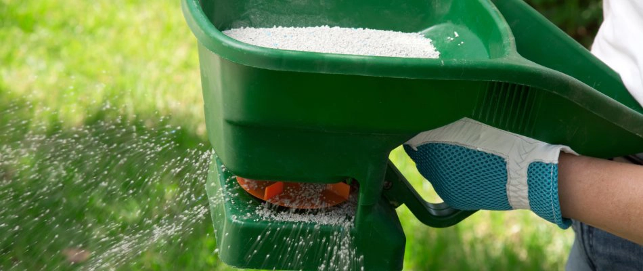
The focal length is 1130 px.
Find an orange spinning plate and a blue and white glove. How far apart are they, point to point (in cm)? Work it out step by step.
Orange spinning plate: at (296, 192), depth ~ 112.3 cm
Blue and white glove: at (491, 168), depth ~ 107.9 cm
Difference across the image ~ 18.9 cm
Depth difference = 112.3 - 107.9 = 4.4 cm
Total distance = sqrt(difference across the image**2 + depth difference**2) = sqrt(18.9**2 + 4.4**2) = 19.4 cm
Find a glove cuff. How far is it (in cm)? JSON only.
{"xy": [545, 192], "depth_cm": 107.5}
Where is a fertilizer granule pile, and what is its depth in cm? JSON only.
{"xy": [339, 40], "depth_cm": 116.0}
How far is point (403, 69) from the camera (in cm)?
94.5
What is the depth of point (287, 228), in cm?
108.6
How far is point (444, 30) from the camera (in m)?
1.233
